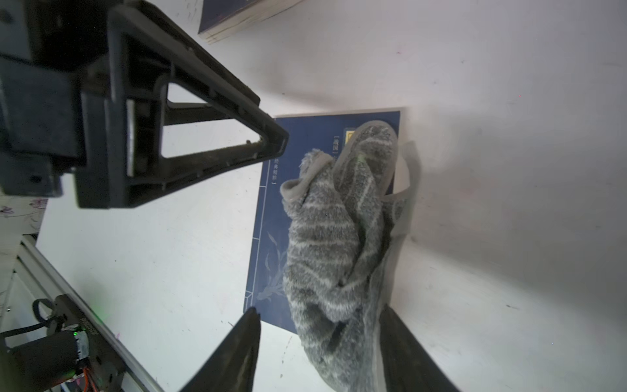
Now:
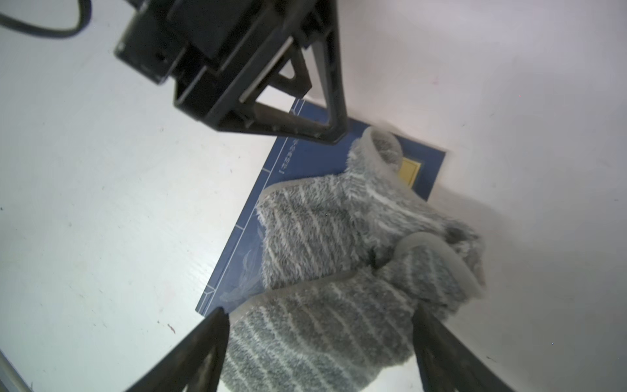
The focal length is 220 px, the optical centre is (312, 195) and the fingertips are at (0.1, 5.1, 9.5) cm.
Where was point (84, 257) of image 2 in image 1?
[167, 283]
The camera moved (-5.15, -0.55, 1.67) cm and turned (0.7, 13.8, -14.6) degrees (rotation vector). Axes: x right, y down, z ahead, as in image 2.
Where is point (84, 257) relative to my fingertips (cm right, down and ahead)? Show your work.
Match in image 1: (167, 283)
Lens distortion: small
With the camera's turn undone = (167, 283) rotated by (-0.7, -13.8, 14.6) degrees = (49, 251)
Shift in x = 49 − 84 = -35 px
Pixels from centre = 49 − 312 = -263 px
Depth = (focal length × move right − pixels from centre × move ahead) / shift = (220 × (-5.15) − (-263) × 1.67) / (-35) = (-1133 − (-439.21)) / (-35) = -693.79 / (-35) = 19.8 cm
Right of the camera ≈ -20.6 cm
Down from the camera ≈ 5.3 cm
Offset = (right, down, depth) − fingertips = (-20.6, 5.3, 19.8) − (0.1, 5.1, 9.5) = (-20.7, 0.2, 10.3) cm
Is that point where the fingertips would close? no
